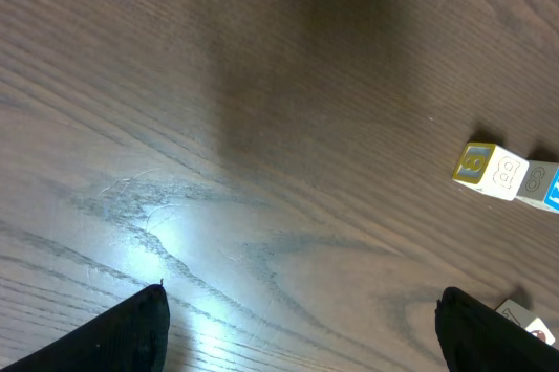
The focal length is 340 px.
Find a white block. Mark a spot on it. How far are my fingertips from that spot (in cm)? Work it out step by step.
Where the fingertips would meet: pixel (299, 304), depth ≈ 9.5 cm
White block: pixel (491, 171), depth ≈ 22.2 cm
Forward = object depth − fingertip depth = 22.2 − 9.5 = 12.7 cm
Right of the fingertips ≈ 12.4 cm
Down from the fingertips ≈ -4.2 cm
Straight-line distance = √(forward² + right² + down²) = √(12.7² + 12.4² + (-4.2)²) = 18.2 cm
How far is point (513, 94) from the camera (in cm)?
25.0
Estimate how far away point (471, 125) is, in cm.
24.6
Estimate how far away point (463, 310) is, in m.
0.08
